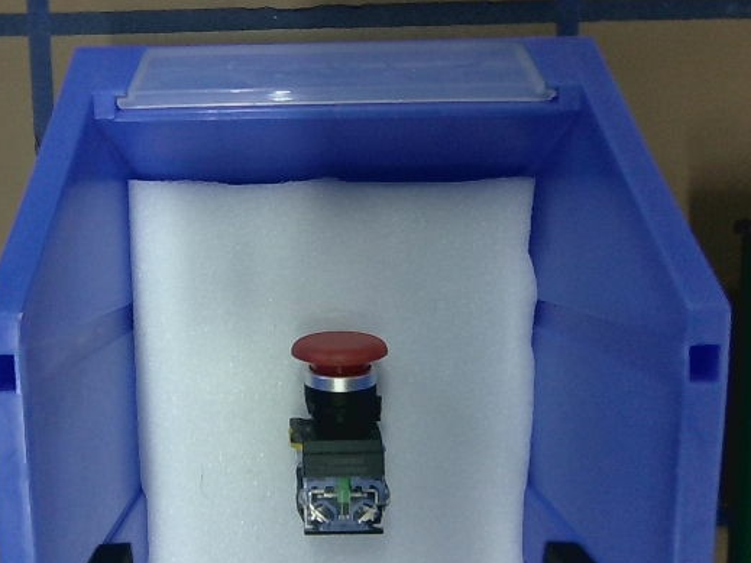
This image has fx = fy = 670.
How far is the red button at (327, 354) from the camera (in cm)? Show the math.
Real size ≈ 3.6 cm
Opposite edges: (293, 354), (387, 354)
Size in the image = 387 - 293 = 94 px
Depth = focal length × real size / size in the image = 670 × 3.6 / 94 = 25.7 cm
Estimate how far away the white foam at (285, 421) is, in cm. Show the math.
Real size ≈ 17.0 cm
Opposite edges: (139, 423), (530, 418)
Size in the image = √((530 - 139)² + (423 - 418)²) = 391 px
Depth = focal length × real size / size in the image = 670 × 17.0 / 391 = 29.1 cm
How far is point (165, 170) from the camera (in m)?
0.277
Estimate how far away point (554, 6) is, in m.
0.299
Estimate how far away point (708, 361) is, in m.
0.177
